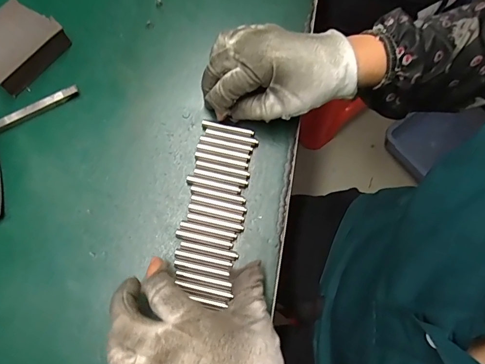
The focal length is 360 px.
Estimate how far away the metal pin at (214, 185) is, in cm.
31.1
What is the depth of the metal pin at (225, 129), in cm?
32.5
